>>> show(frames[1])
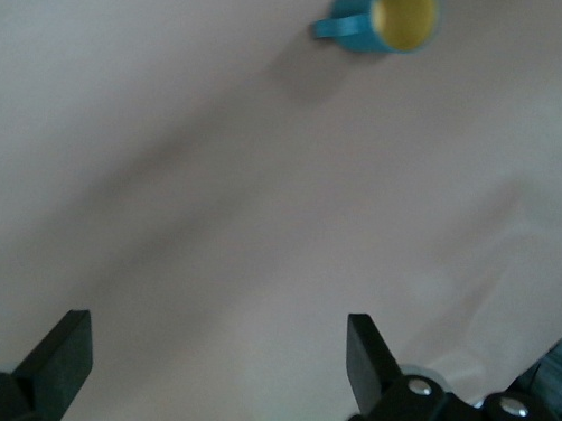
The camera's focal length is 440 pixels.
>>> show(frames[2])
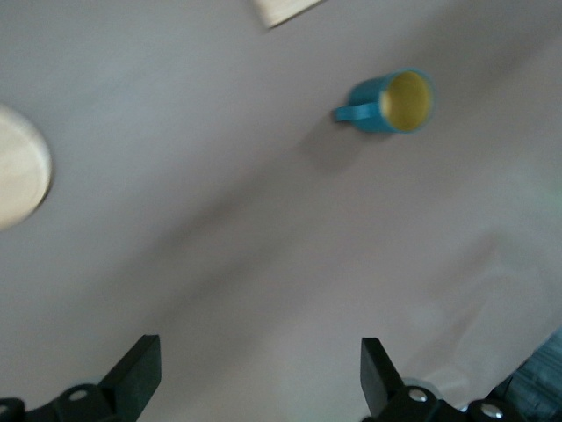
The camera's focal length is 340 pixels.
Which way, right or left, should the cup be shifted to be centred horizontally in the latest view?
left

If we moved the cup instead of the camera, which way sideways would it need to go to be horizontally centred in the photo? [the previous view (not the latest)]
left

